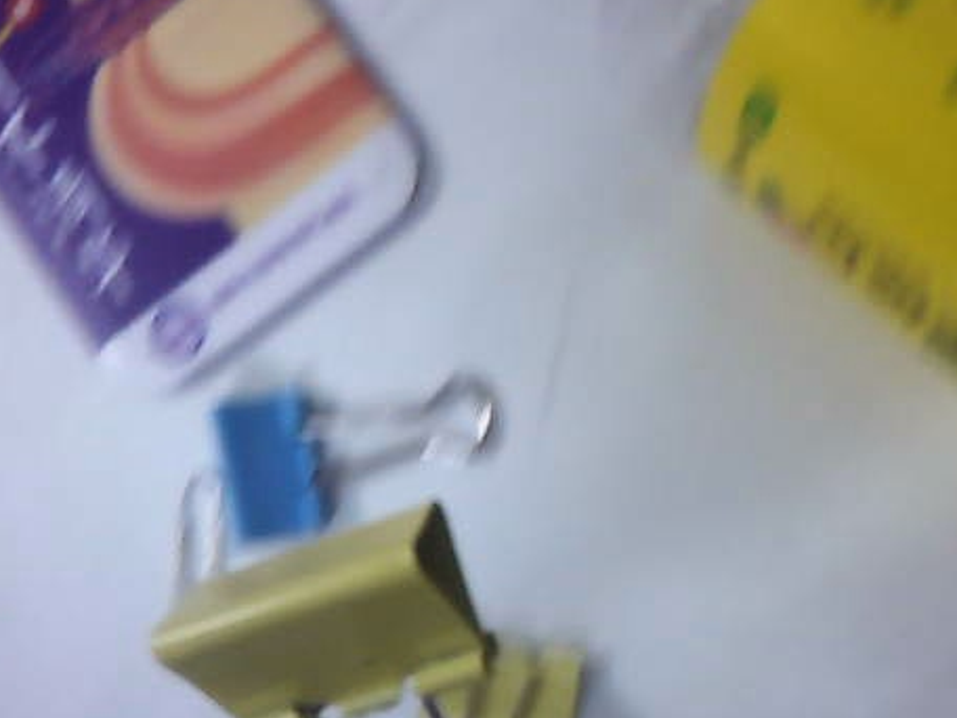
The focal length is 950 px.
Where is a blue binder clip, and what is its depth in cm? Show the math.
Position in the image: (275, 437)
Endpoints: (220, 473), (492, 434)
Span in the image = sqrt((492 - 220)^2 + (473 - 434)^2) = 275 px
Actual span: about 4.8 cm
Depth = focal length * actual span / span in the image = 950 * 4.8 / 275 = 16.6 cm
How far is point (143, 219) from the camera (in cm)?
17.6
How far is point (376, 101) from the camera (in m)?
0.171
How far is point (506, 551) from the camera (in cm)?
16.9
